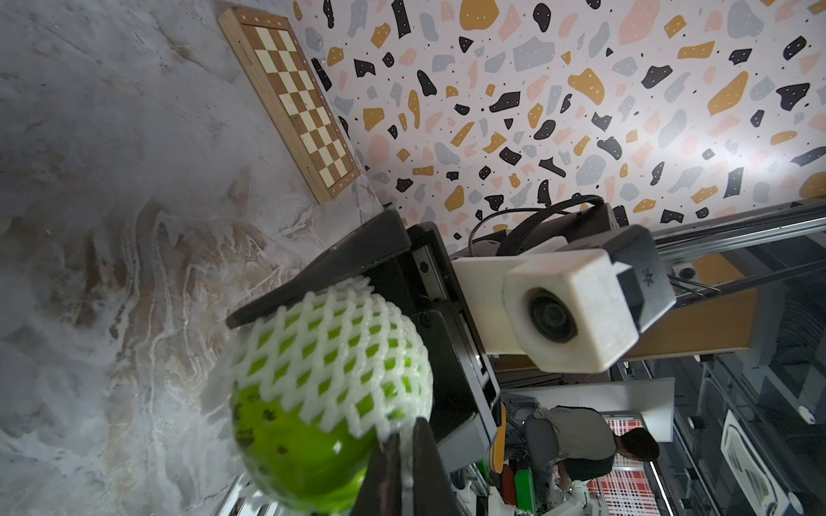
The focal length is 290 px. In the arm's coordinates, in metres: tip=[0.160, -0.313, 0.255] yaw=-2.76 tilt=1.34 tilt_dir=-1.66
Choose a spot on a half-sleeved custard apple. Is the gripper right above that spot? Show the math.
Half-sleeved custard apple: pixel (294, 447)
Going straight down, the gripper lands at: (82, 451)
Gap right in the image ≈ -0.019 m (measured parallel to the ground, though from here the point appears right of the landing spot)
Gap up in the image ≈ -0.004 m
Image right, in the arm's axes = (cos(yaw), sin(yaw)) = (cos(-2.76), sin(-2.76)) = (-0.928, -0.372)
Image up, in the arm's axes = (-sin(yaw), cos(yaw)) = (0.372, -0.928)
Move = gap right * image right + gap up * image up = -0.019 * (-0.928, -0.372) + (-0.004) * (0.372, -0.928) = (0.016, 0.011) m
Goal = tip + move = (0.160, -0.313) + (0.016, 0.011) = (0.176, -0.302) m
Distance to move = sqrt(0.016^2 + 0.011^2) = 0.019 m
Lined up (within 0.02 m)? 0.019 < 0.02, so yes
